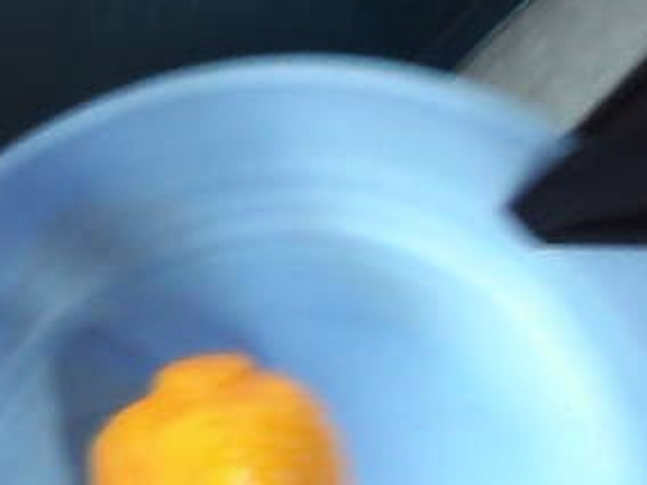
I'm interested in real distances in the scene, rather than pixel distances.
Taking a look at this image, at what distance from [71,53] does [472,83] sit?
0.409 ft

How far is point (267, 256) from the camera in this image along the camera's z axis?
290 mm

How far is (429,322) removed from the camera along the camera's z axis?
290mm

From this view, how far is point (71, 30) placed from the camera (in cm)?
32.1

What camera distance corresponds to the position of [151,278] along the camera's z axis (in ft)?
0.930

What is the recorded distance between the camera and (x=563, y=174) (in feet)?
0.676

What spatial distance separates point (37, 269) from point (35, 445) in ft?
0.150

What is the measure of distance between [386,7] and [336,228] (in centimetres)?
8.5

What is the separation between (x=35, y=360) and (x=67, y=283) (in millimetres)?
22

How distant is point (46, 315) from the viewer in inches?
10.75

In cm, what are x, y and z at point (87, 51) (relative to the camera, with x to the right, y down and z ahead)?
(-7.1, -5.7, 32.0)

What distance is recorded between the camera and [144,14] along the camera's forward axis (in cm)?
32.6

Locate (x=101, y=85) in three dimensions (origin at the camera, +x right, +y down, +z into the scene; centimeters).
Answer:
(-6.7, -4.7, 31.7)

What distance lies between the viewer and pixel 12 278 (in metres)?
0.264

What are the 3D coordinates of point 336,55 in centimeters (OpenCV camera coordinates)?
(0.4, -5.8, 33.1)

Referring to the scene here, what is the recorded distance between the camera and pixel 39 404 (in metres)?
0.267
